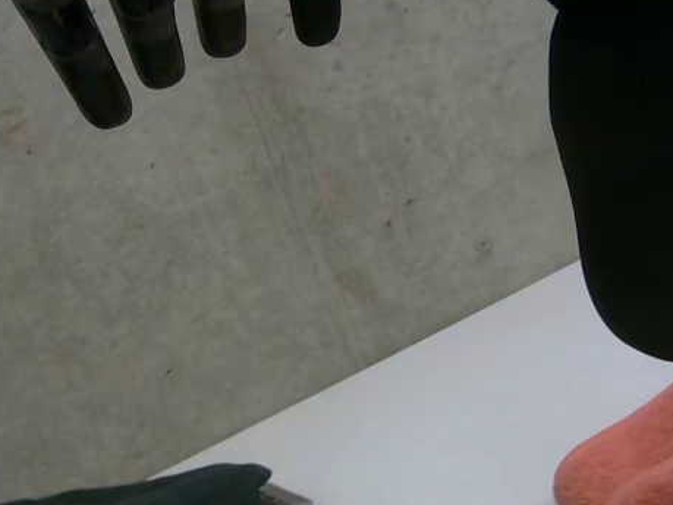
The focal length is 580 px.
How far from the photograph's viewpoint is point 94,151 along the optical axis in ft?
2.006

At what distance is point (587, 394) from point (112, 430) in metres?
0.484

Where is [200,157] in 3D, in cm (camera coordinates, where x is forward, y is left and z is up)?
(64.5, 15.3, 10.6)

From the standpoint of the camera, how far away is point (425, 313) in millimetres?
735

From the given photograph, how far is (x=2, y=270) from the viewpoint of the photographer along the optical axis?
0.589 m

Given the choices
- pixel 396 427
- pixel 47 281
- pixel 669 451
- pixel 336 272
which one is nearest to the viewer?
pixel 669 451

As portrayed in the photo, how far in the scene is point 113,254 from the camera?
621 millimetres

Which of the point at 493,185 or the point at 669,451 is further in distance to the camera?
the point at 493,185

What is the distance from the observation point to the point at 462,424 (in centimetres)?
47.9

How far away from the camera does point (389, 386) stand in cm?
61.7

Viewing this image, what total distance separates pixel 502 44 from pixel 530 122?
0.108 meters

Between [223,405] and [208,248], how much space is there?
18.2 centimetres

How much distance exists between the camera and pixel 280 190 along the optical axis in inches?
26.54

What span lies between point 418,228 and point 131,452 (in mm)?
427

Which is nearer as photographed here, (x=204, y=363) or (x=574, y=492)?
(x=574, y=492)

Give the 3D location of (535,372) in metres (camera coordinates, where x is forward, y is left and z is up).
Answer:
(0.518, -0.180, -0.108)

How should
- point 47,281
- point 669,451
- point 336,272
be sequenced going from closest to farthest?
1. point 669,451
2. point 47,281
3. point 336,272

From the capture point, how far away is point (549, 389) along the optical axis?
1.565ft

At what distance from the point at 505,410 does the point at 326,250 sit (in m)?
0.298

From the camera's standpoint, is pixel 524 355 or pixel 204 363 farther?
pixel 204 363

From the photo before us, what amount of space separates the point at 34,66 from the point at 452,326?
22.03 inches

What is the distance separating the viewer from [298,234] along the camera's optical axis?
0.682 m

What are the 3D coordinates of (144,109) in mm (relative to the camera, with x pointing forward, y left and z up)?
(625, 210, 156)
